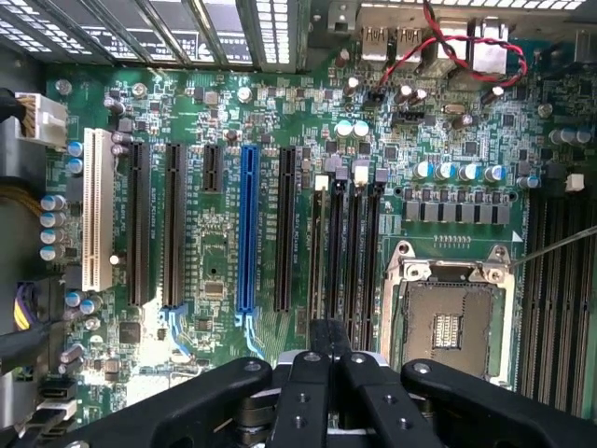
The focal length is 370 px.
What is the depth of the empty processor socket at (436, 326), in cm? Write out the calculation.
True span ≈ 5.1 cm
Edges: (404, 323), (488, 331)
Span in pixels = √((488 − 404)² + (331 − 323)²) = 84 px
Distance from the camera = focal length × true span ÷ span in pixels = 370 × 5.1 ÷ 84 = 22.5 cm
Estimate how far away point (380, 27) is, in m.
0.186
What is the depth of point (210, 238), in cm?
21.0
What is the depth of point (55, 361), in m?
0.202
